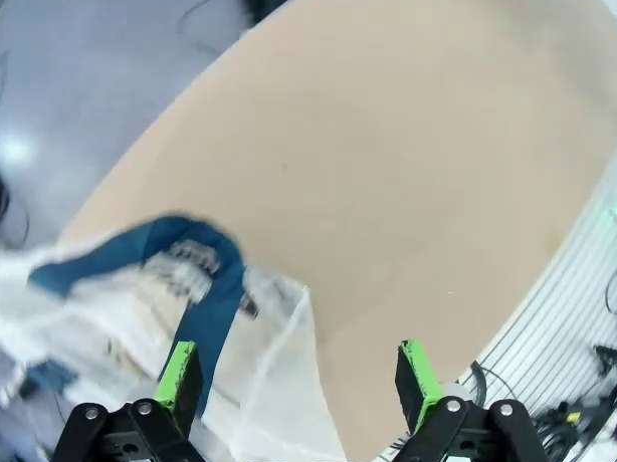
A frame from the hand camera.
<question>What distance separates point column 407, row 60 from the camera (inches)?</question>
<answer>19.8 inches</answer>
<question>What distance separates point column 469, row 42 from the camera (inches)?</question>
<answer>19.9 inches</answer>
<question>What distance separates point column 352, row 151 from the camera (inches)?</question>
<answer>19.6 inches</answer>
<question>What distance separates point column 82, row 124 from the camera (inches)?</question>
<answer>42.5 inches</answer>
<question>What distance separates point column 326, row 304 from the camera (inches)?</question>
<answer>19.4 inches</answer>
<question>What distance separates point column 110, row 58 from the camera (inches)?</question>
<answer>42.8 inches</answer>
